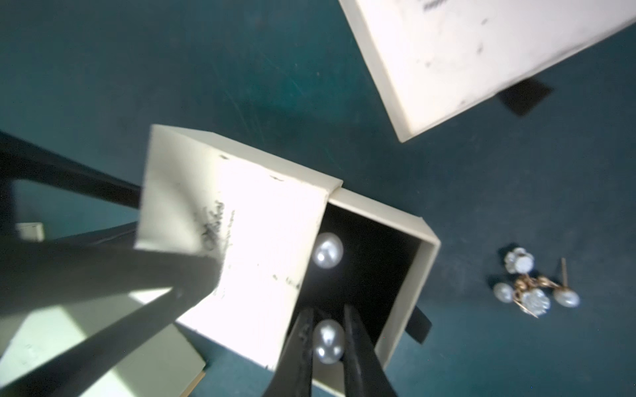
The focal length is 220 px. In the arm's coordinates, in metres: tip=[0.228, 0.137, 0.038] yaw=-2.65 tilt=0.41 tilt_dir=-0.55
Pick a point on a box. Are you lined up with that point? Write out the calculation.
Box: at (233, 204)
Going straight down, the gripper lands at: (332, 285)
Error right in the picture ≈ -0.034 m
Error up in the picture ≈ 0.048 m
Picture right, in the arm's axes = (cos(yaw), sin(yaw)) = (cos(-2.65), sin(-2.65)) = (-0.882, -0.472)
Picture up, in the arm's axes = (-sin(yaw), cos(yaw)) = (0.472, -0.882)
Move = error right · picture right + error up · picture up = -0.034 · (-0.882, -0.472) + 0.048 · (0.472, -0.882) = (0.053, -0.026) m
Goal = tip + move = (0.228, 0.137) + (0.053, -0.026) = (0.281, 0.111) m
Length of the move = √(0.053² + (-0.026)²) = 0.059 m
Lined up (within 0.02 m)? 0.059 ≥ 0.02, so no
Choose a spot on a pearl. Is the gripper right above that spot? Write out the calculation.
Pearl: at (328, 251)
Going straight down, the gripper lands at: (332, 285)
Error right in the picture ≈ 0.004 m
Error up in the picture ≈ 0.030 m
Picture right, in the arm's axes = (cos(yaw), sin(yaw)) = (cos(-2.65), sin(-2.65)) = (-0.882, -0.472)
Picture up, in the arm's axes = (-sin(yaw), cos(yaw)) = (0.472, -0.882)
Move = error right · picture right + error up · picture up = 0.004 · (-0.882, -0.472) + 0.030 · (0.472, -0.882) = (0.011, -0.028) m
Goal = tip + move = (0.228, 0.137) + (0.011, -0.028) = (0.239, 0.109) m
Length of the move = √(0.011² + (-0.028)²) = 0.030 m
Lined up (within 0.02 m)? 0.030 ≥ 0.02, so no
